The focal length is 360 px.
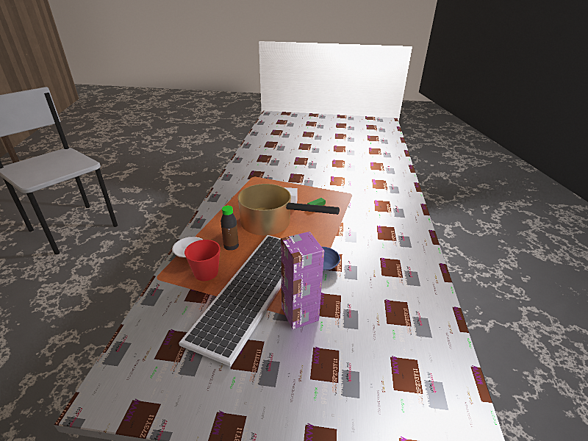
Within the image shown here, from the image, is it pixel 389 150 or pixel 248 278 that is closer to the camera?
pixel 248 278

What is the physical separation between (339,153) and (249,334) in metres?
1.08

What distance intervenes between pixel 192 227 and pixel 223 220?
196 mm

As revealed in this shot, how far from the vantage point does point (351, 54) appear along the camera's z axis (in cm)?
195.8

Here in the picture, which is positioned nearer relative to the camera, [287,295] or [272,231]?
[287,295]

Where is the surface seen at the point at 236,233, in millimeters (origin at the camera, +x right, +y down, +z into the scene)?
(-169, 38, 1050)

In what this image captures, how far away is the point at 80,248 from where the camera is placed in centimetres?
223.8

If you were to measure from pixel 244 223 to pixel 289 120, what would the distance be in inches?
42.63

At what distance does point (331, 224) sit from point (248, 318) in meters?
0.47

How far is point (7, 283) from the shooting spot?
1980mm

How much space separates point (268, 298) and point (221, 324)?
0.13m

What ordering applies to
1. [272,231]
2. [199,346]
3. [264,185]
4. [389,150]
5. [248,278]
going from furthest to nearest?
[389,150], [264,185], [272,231], [248,278], [199,346]

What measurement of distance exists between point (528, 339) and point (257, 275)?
1499mm

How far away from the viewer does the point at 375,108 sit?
6.896ft

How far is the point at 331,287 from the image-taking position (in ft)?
3.10

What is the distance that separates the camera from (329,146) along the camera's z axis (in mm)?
1741

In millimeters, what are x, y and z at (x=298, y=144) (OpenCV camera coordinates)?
(20, -374, 1759)

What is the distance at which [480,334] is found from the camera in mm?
1735

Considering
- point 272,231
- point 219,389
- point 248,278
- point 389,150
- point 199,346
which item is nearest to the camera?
point 219,389

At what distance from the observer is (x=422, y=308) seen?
0.89m

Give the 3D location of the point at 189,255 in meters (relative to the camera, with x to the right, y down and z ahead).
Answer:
(-0.280, 0.093, 0.957)

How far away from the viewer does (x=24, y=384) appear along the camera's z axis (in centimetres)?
149.3

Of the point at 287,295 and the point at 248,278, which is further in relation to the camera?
the point at 248,278
